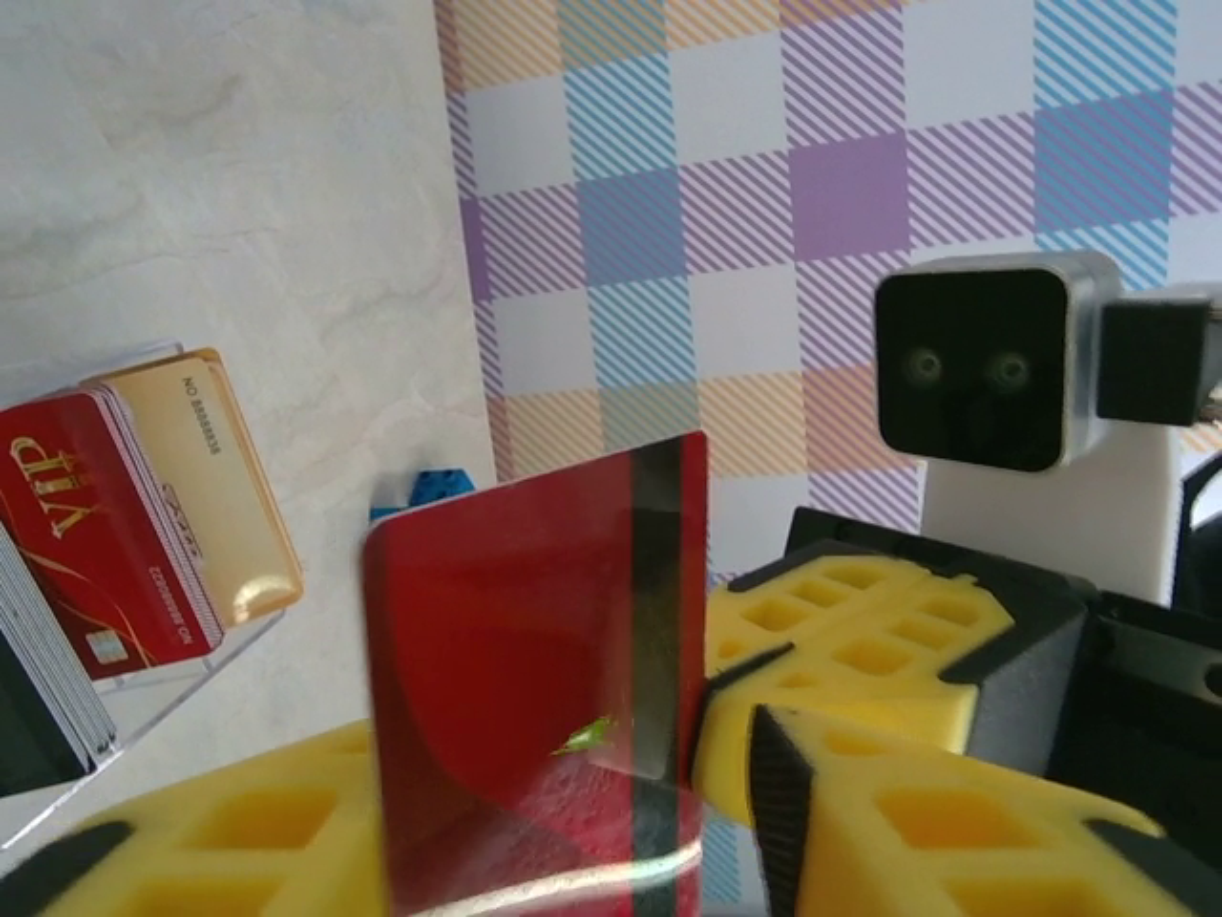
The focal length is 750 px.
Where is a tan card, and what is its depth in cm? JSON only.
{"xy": [193, 434], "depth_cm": 22.6}
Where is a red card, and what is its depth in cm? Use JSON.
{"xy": [73, 507], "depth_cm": 20.1}
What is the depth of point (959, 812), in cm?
6.9
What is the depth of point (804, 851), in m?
0.071
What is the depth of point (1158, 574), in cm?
15.0
